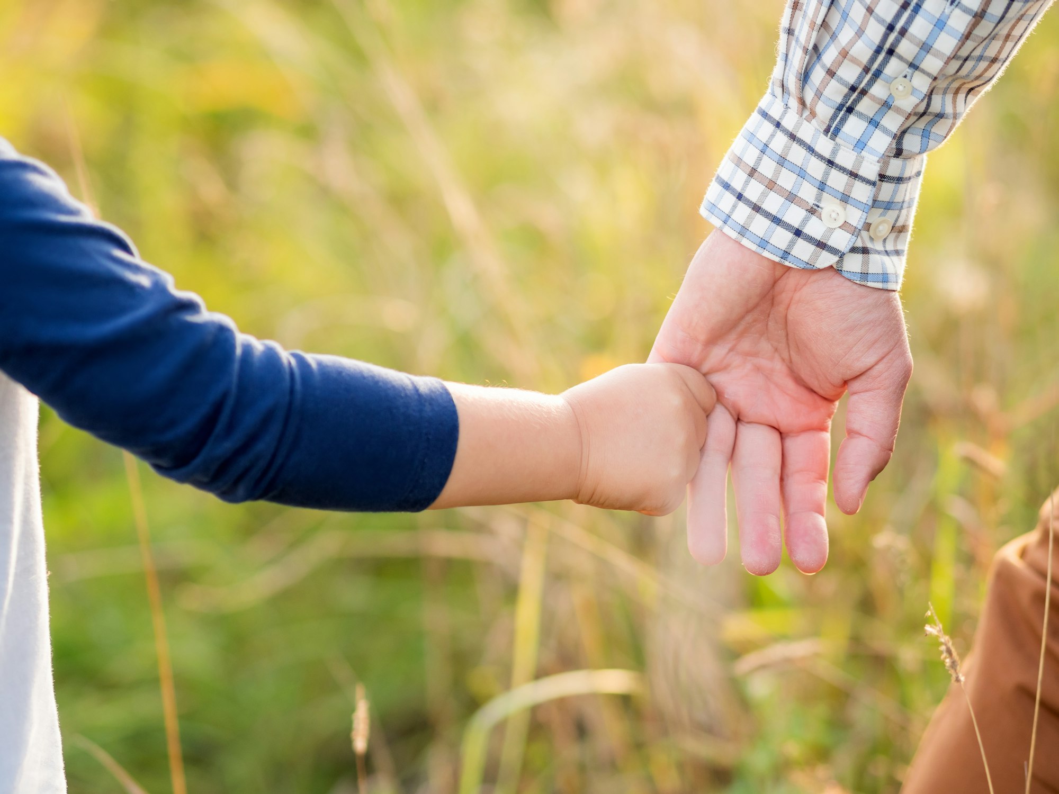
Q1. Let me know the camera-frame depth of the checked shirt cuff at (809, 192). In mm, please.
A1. Roughly 666 millimetres.

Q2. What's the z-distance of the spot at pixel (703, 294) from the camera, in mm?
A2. Roughly 682 millimetres.

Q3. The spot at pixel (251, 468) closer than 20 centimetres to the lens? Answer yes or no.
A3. No.

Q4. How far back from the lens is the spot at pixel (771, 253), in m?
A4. Roughly 0.67 metres.

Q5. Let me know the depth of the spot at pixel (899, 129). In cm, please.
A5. Roughly 66 centimetres.

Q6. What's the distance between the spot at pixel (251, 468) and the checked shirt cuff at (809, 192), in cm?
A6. Roughly 32 centimetres.

